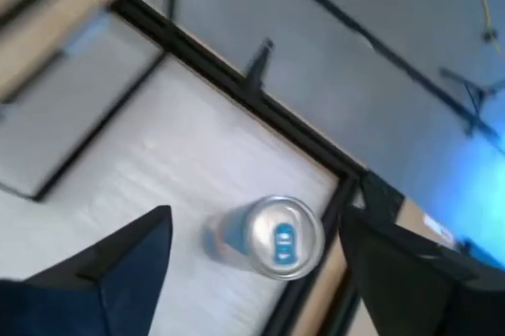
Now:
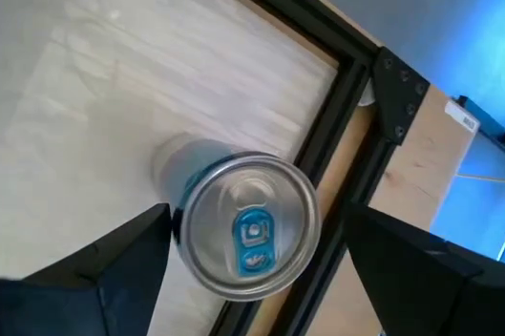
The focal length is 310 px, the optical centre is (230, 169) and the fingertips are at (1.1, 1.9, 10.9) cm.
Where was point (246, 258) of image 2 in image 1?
[279, 254]
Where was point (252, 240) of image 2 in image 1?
[282, 242]
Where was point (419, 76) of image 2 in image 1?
[396, 191]
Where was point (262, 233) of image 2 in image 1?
[288, 240]
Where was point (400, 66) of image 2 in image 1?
[382, 184]
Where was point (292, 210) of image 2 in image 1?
[306, 233]
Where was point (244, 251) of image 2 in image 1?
[278, 249]
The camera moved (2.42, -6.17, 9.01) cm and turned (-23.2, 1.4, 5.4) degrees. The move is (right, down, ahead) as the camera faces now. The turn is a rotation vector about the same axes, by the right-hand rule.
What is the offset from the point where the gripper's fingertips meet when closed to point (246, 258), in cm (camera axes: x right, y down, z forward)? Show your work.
Match in image 1: (279, 254)
Lens distortion: small
With the camera's turn undone = (279, 254) rotated by (23.2, -1.4, -5.4) degrees = (272, 122)
Shift in y = 122 - 258 = -136 px
Pixels from centre = 122 - 169 = -47 px
Depth = (focal length * move down - pixels from centre * move ahead) / shift = (310 * (-6.17) - (-47) * 9.01) / (-136) = (-1912.7 - (-423.47)) / (-136) = -1489.23 / (-136) = 11.0 cm
Right of the camera = (x - centre x) * depth / focal length = (246 - 230) * 11.0 / 310 = 0.6 cm
Down from the camera = (y - centre y) * depth / focal length = (258 - 169) * 11.0 / 310 = 3.2 cm
Offset = (right, down, depth) - fingertips = (0.6, 3.2, 11.0) - (1.1, 1.9, 10.9) = (-0.5, 1.3, 0.1) cm
Would closing now pinch that exact spot? maybe
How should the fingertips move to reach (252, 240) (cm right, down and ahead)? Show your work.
Match in image 1: (282, 242)
Lens distortion: small
With the camera's turn undone = (282, 242) rotated by (23.2, -1.4, -5.4) degrees = (274, 110)
Shift in y = 110 - 240 = -130 px
Pixels from centre = 110 - 169 = -59 px
Depth = (focal length * move down - pixels from centre * move ahead) / shift = (310 * (-6.17) - (-59) * 9.01) / (-130) = (-1912.7 - (-531.59)) / (-130) = -1381.11 / (-130) = 10.6 cm
Right of the camera = (x - centre x) * depth / focal length = (252 - 230) * 10.6 / 310 = 0.8 cm
Down from the camera = (y - centre y) * depth / focal length = (240 - 169) * 10.6 / 310 = 2.4 cm
Offset = (right, down, depth) - fingertips = (0.8, 2.4, 10.6) - (1.1, 1.9, 10.9) = (-0.3, 0.5, -0.3) cm
Would closing now pinch that exact spot? yes
